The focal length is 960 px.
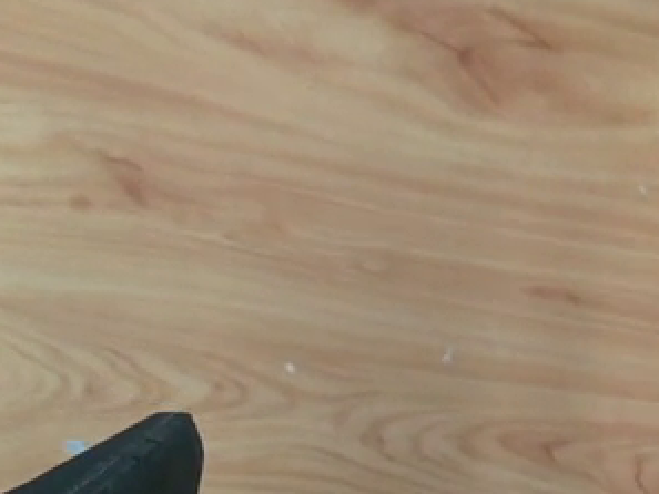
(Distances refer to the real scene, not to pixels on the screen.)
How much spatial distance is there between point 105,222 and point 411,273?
122mm

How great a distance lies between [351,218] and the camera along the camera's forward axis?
402 millimetres

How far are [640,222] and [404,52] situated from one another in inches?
5.13

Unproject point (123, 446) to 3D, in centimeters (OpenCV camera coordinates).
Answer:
(-2.7, 2.6, 12.8)

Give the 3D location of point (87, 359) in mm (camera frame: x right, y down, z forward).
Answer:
(-88, 43, 367)

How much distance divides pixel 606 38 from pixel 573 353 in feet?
0.520

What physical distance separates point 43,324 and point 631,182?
10.11 inches

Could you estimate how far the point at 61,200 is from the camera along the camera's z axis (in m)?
0.386

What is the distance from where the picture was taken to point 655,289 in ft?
1.354

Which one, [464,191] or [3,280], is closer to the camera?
[3,280]

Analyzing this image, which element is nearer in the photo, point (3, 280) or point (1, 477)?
point (1, 477)

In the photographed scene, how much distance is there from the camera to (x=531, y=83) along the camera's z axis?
43.8 centimetres

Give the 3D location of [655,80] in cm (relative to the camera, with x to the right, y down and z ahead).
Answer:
(15.7, -8.0, 45.0)

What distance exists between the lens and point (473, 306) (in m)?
0.397

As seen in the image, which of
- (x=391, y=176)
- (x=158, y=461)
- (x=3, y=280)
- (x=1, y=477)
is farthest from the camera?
(x=391, y=176)

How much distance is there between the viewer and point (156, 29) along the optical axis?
1.370 ft

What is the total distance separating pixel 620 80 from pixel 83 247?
0.252 m

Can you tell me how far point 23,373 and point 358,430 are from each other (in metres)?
0.125

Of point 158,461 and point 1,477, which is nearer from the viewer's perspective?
point 158,461

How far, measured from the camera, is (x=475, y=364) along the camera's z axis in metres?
0.389

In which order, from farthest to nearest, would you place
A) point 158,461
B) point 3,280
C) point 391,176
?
point 391,176, point 3,280, point 158,461

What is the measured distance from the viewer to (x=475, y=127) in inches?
16.77

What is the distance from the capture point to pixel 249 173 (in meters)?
0.402
